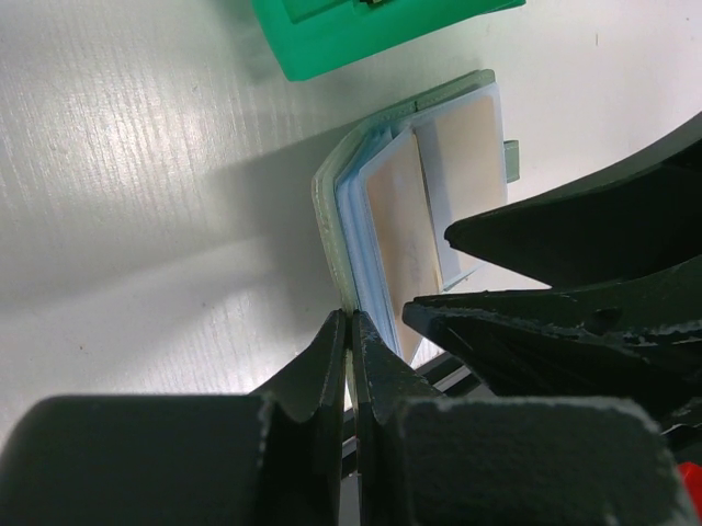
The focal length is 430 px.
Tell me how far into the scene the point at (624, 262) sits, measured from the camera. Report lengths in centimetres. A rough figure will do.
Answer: approx. 15 cm
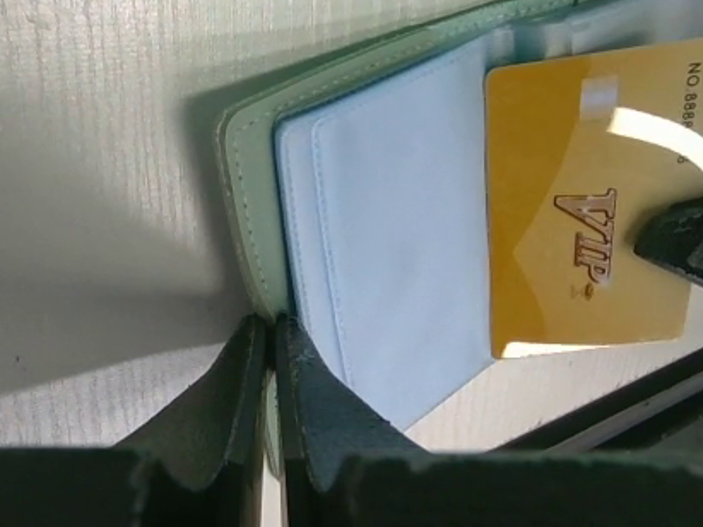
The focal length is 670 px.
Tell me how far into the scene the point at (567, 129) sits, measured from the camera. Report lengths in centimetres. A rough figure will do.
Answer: approx. 16 cm
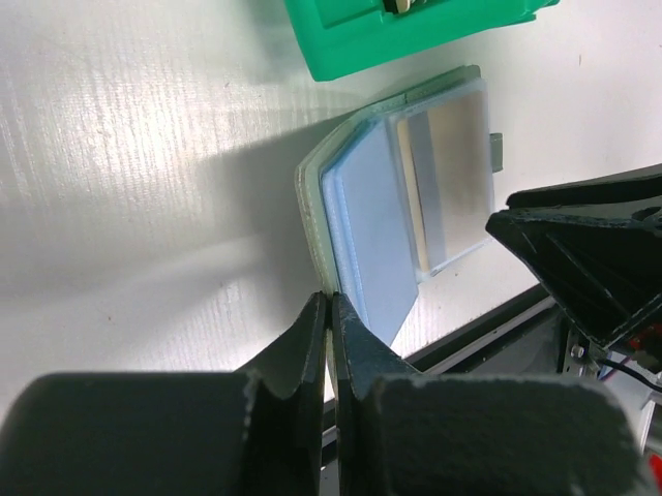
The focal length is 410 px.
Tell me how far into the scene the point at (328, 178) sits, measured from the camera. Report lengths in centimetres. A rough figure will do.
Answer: approx. 14 cm
